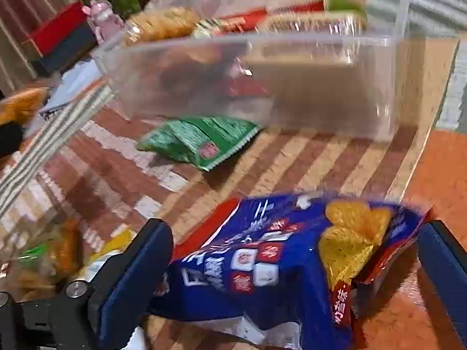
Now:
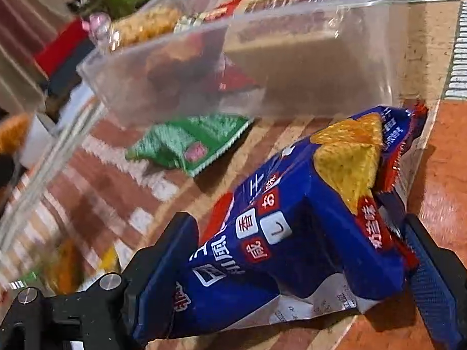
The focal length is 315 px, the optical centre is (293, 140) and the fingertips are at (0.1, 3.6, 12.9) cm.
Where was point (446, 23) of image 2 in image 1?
[443, 60]
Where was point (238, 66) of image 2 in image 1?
[253, 76]
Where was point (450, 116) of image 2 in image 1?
[439, 143]
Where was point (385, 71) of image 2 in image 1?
[386, 99]
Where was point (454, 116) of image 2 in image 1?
[442, 143]
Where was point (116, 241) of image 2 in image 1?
[120, 223]
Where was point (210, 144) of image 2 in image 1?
[222, 144]
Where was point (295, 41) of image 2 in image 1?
[313, 64]
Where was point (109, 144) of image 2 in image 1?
[112, 131]
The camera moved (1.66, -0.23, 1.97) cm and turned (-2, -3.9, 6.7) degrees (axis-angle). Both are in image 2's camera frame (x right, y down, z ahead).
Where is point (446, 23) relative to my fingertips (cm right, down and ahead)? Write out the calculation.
Match in image 1: (443, 60)
Lens distortion: too large to triangulate
Depth ≈ 20.2 cm
Right of the camera ≈ 11.4 cm
Down from the camera ≈ -8.7 cm
From the fingertips = (right, down, depth) − fingertips = (11.4, -8.7, 20.2) − (0.1, 3.6, 12.9) = (11.3, -12.3, 7.3) cm
Between the fingers? no
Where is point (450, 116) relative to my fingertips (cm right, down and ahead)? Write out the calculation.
Match in image 1: (439, 143)
Lens distortion: too large to triangulate
Depth ≈ 14.7 cm
Right of the camera ≈ 8.1 cm
Down from the camera ≈ -1.2 cm
From the fingertips = (right, down, depth) − fingertips = (8.1, -1.2, 14.7) − (0.1, 3.6, 12.9) = (8.0, -4.8, 1.8) cm
Between the fingers? no
